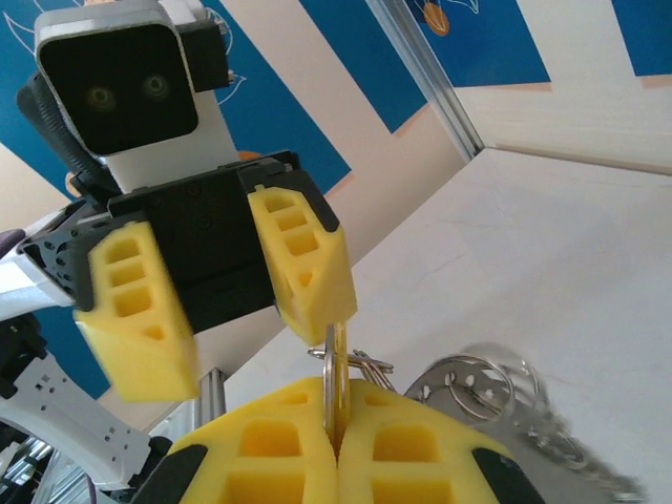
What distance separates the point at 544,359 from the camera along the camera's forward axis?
43.6 cm

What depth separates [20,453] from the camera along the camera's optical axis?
1.159 meters

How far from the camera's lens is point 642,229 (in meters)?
0.472

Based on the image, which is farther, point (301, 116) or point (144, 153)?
point (301, 116)

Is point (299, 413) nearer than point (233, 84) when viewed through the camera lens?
Yes

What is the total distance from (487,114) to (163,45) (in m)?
0.750

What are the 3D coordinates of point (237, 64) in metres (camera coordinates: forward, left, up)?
(0.716, 0.168, 0.327)

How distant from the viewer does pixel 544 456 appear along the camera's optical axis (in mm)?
370

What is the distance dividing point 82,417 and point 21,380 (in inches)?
3.59

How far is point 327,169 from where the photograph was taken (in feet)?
2.692

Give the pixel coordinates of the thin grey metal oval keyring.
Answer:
(335, 362)

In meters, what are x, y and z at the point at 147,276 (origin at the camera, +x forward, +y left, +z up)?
(0.129, 0.059, -0.008)

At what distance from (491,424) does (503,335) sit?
0.113 metres

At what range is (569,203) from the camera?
1.886 feet

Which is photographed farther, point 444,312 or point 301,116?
point 301,116

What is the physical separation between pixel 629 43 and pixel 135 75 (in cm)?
52.0

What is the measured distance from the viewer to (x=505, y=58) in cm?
61.7

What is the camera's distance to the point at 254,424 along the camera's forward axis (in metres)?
0.070
